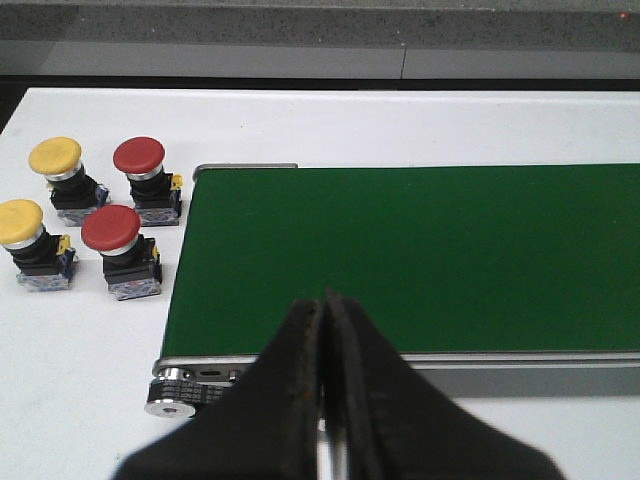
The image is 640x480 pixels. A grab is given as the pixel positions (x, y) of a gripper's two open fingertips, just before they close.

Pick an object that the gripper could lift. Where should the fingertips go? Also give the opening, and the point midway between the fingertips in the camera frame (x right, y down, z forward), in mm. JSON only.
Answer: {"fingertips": [[81, 271], [163, 232]], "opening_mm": 60, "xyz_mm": [-141, 24, 353]}

